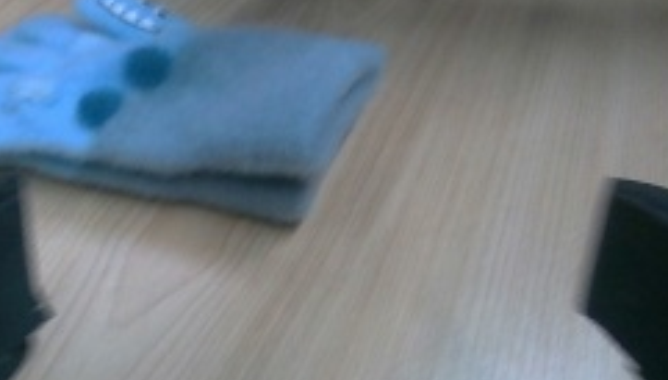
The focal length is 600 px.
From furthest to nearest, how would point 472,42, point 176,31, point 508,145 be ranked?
point 472,42
point 508,145
point 176,31

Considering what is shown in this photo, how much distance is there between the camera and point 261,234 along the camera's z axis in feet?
0.548

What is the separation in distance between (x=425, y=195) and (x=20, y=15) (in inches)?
6.76

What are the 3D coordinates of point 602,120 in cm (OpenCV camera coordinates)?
(9.2, -2.4, 22.2)

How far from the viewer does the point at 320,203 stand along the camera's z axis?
0.584 ft

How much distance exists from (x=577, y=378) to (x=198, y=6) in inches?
7.42

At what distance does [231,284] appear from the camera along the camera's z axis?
155mm

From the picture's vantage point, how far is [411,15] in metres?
0.256

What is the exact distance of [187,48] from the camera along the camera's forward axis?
6.90 inches

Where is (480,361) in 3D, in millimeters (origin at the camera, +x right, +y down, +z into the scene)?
(34, 41, 150)

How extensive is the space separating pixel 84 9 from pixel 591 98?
18.1 centimetres

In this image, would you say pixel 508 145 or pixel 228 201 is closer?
pixel 228 201

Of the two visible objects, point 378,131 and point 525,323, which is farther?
point 378,131

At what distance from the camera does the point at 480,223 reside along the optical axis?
0.181m

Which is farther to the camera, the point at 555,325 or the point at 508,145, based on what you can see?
the point at 508,145

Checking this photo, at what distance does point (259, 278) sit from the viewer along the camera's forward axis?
157mm

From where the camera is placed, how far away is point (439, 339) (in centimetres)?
15.3

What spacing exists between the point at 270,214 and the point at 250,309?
2.8cm

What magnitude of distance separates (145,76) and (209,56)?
0.019 m

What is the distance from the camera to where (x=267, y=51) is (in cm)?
17.2

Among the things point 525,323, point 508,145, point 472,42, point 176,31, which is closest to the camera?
point 525,323

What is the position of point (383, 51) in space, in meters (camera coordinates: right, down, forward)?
(0.018, -0.053, 0.236)

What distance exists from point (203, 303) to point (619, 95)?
0.172m
